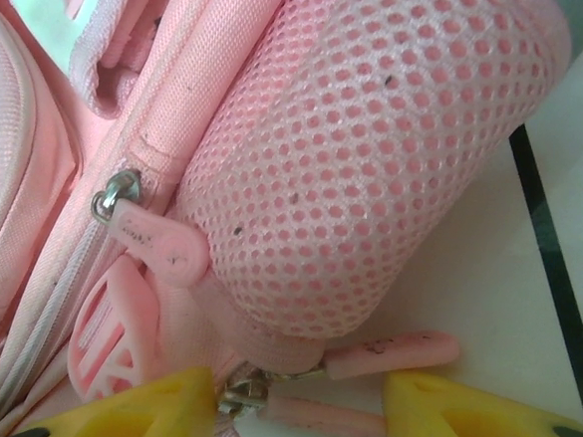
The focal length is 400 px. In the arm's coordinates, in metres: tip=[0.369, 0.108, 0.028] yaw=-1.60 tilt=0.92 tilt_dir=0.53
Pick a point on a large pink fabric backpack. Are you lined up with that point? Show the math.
Large pink fabric backpack: at (211, 178)
Where the gripper would land if lowered straight down: (333, 383)
Gap right in the picture: about -0.002 m
Gap up in the picture: about 0.044 m
Picture right, in the arm's axes = (cos(yaw), sin(yaw)) = (cos(-1.60), sin(-1.60)) = (-0.029, -1.000)
Picture up, in the arm's axes = (-sin(yaw), cos(yaw)) = (1.000, -0.029)
Move = gap right * picture right + gap up * picture up = -0.002 * (-0.029, -1.000) + 0.044 * (1.000, -0.029) = (0.044, 0.001) m
Goal = tip + move = (0.369, 0.108) + (0.044, 0.001) = (0.413, 0.109) m
Length of the move = sqrt(0.044^2 + 0.001^2) = 0.044 m
Lined up (within 0.02 m)? 0.044 >= 0.02, so no
